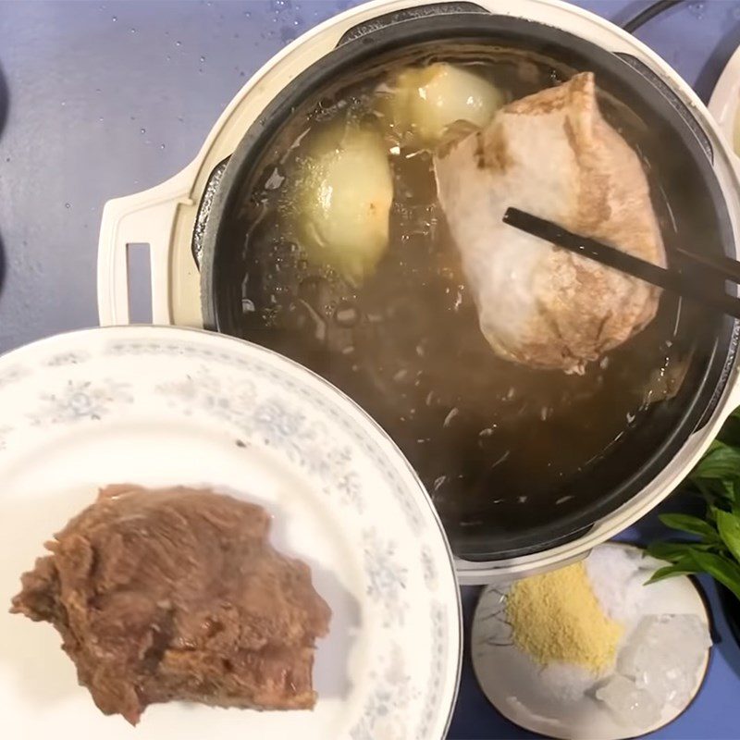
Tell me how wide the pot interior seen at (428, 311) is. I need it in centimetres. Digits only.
23.0
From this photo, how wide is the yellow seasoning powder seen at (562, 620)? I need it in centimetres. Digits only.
4.8
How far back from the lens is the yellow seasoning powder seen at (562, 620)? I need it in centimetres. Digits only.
63.7
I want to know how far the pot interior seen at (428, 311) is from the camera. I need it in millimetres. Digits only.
554
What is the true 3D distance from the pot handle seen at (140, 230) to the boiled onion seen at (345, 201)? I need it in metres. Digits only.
0.093
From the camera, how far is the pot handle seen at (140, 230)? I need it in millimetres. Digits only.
558
